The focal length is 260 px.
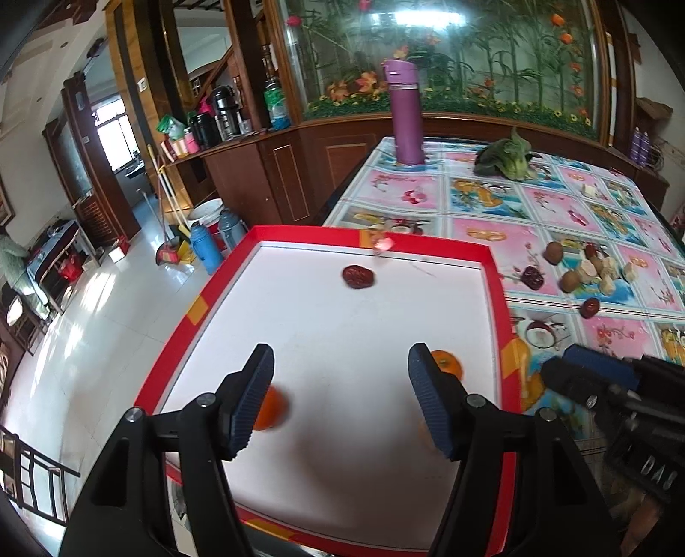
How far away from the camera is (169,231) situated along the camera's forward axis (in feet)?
6.51

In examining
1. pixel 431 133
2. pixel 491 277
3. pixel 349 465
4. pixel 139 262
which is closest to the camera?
pixel 349 465

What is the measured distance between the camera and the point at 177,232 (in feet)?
6.24

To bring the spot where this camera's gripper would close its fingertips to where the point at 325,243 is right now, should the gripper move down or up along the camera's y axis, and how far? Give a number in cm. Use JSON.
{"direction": "up", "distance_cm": 7.7}

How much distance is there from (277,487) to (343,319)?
0.14 meters

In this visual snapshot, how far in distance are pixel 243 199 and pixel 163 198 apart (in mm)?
845

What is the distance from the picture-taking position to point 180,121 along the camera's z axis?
1.41m

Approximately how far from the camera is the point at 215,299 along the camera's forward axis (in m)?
0.24

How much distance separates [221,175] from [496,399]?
1679mm

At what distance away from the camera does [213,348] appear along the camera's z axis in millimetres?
207

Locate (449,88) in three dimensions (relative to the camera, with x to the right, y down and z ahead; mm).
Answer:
(556, -979, 973)

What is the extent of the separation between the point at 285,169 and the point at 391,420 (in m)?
1.47

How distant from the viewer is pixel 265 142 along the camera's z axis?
1.23 meters

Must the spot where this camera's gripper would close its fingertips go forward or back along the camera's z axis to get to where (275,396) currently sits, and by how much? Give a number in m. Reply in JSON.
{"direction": "forward", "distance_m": 0.027}

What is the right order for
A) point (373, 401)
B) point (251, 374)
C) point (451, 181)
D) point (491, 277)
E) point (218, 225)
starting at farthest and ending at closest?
point (218, 225) > point (451, 181) > point (491, 277) > point (373, 401) > point (251, 374)

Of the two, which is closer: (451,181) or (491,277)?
(491,277)

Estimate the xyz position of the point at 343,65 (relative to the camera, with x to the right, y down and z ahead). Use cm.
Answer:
(2.3, -111.2, 101.2)

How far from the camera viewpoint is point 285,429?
0.15 m

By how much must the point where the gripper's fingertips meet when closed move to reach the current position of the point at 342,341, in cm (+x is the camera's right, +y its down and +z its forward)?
(0.2, 1.1, 7.2)

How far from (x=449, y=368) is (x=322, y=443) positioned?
93mm

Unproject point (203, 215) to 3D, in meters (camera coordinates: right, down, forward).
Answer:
(-0.934, -0.458, 1.600)

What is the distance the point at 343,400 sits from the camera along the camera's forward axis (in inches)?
6.56

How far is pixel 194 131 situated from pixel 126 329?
1.37 m

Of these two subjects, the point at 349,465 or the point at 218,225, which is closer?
the point at 349,465

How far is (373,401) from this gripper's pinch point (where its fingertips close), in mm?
61

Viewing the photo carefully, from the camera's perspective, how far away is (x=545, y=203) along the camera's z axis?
1.065 ft

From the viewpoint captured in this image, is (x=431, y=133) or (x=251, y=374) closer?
(x=251, y=374)
